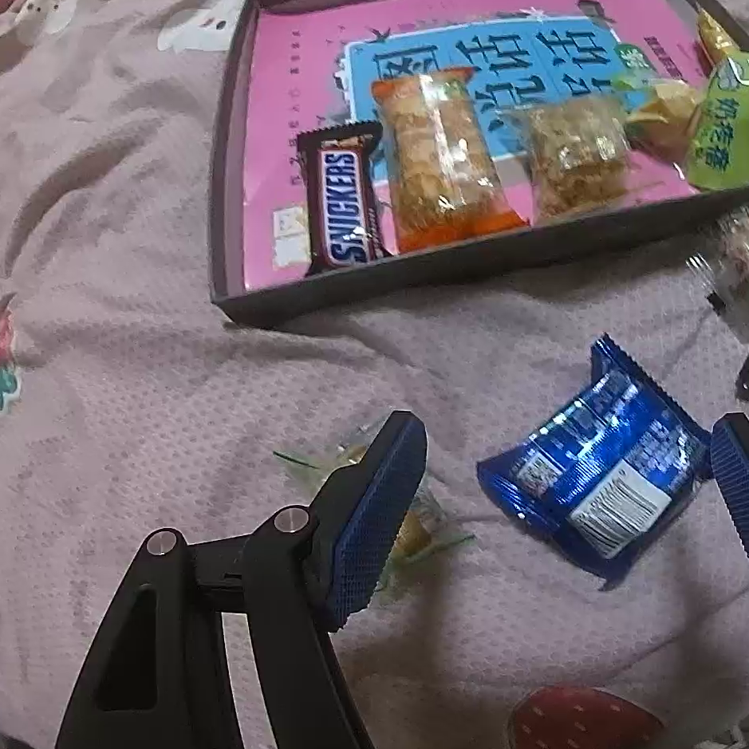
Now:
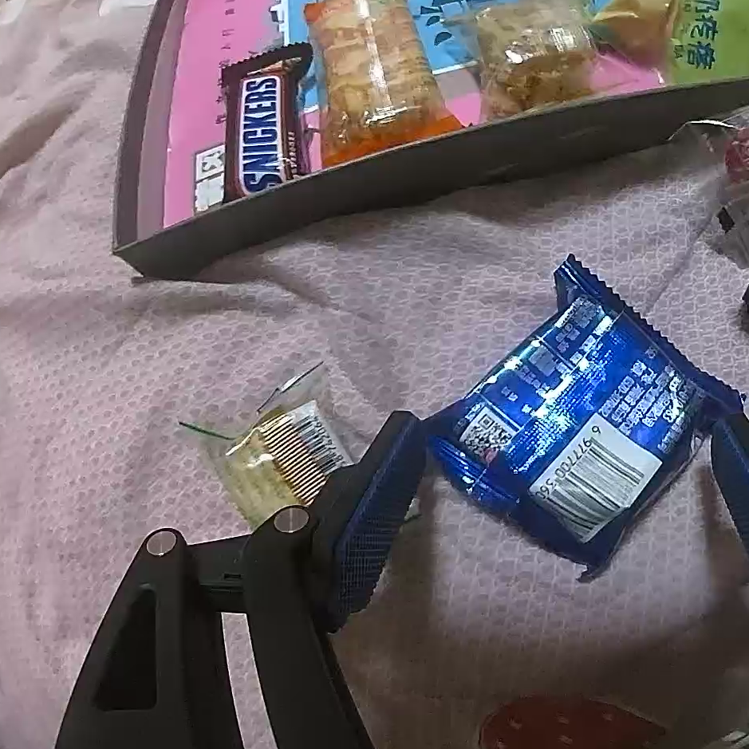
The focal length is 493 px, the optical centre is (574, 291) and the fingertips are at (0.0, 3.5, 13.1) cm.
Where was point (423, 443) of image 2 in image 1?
[480, 474]
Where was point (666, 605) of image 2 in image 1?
[669, 612]
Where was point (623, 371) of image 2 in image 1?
[644, 428]
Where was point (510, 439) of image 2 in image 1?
[557, 477]
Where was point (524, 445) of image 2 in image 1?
[567, 482]
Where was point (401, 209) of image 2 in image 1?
[465, 286]
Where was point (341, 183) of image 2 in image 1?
[420, 264]
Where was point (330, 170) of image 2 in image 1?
[413, 255]
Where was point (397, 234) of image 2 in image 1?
[463, 307]
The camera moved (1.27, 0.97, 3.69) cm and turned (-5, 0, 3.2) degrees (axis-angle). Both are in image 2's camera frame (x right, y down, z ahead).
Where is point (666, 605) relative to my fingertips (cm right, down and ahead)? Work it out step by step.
In image 1: (669, 612)
Lens distortion: too large to triangulate
Estimated depth ≈ 11.9 cm
Right of the camera ≈ 2.6 cm
Down from the camera ≈ 9.0 cm
From the fingertips = (right, down, depth) - fingertips = (2.6, 9.0, 11.9) - (0.0, 3.5, 13.1) = (2.6, 5.5, -1.2) cm
Would the fingertips close on that exact spot? no
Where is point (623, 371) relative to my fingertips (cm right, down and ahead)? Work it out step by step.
In image 1: (644, 428)
Lens distortion: small
Corrected for the turn = (644, 428) rotated by (5, 0, -3.2) degrees = (649, 379)
Shift in x = 649 - 623 = 26 px
Pixels from centre = 649 - 574 = 75 px
Depth = (focal length × move right - pixels from centre × move ahead) / shift = (493 × 1.27 - 75 × 3.69) / 26 = (626.11 - 276.75) / 26 = 349.36 / 26 = 13.4 cm
Right of the camera = (x - centre x) × depth / focal length = (623 - 574) × 13.4 / 493 = 1.3 cm
Down from the camera = (y - centre y) × depth / focal length = (371 - 291) × 13.4 / 493 = 2.2 cm
From the fingertips = (right, down, depth) - fingertips = (1.3, 2.2, 13.4) - (0.0, 3.5, 13.1) = (1.3, -1.3, 0.3) cm
Would the fingertips close on that exact spot? maybe
